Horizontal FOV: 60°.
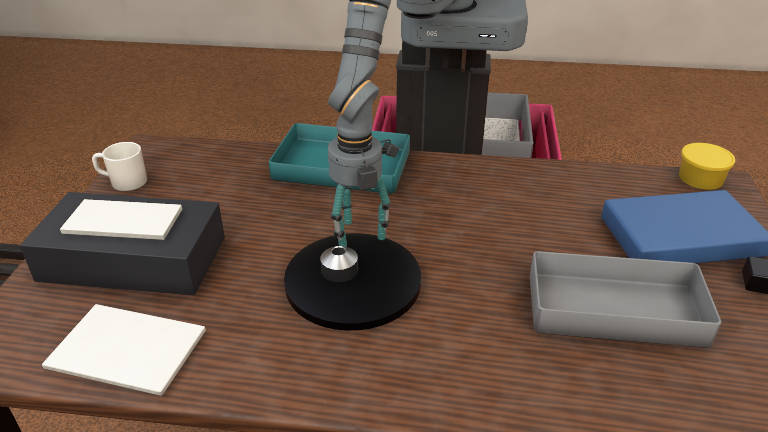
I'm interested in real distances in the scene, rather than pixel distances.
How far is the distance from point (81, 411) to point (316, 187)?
69.4 cm

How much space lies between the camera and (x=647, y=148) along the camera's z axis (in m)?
3.204

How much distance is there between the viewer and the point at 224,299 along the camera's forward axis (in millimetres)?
1240

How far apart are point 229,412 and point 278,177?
658 mm

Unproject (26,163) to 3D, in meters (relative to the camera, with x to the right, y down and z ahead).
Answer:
(-1.658, -0.244, 3.098)

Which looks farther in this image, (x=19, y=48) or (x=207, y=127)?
(x=19, y=48)

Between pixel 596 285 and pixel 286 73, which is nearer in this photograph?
pixel 596 285

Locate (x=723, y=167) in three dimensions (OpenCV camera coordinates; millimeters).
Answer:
(759, -108, 1493)

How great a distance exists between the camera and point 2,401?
3.524ft

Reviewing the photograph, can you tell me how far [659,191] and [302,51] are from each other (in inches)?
120.37

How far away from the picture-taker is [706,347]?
1.136 meters

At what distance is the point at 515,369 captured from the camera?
1.102 m

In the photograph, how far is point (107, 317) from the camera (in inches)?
46.63

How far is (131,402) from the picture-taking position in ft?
3.440

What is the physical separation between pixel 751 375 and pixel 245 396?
82.1cm

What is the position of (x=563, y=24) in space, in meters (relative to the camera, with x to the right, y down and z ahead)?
(1.054, -1.125, 3.923)

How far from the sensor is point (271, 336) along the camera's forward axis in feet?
3.816

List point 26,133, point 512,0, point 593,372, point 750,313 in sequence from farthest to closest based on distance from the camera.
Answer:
1. point 26,133
2. point 512,0
3. point 750,313
4. point 593,372

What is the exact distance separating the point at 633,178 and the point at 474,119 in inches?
20.12

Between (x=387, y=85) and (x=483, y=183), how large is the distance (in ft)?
7.649

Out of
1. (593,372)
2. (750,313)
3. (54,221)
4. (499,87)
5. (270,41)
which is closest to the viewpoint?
(593,372)

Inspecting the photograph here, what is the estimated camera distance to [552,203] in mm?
1492

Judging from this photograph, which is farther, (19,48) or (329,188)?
(19,48)
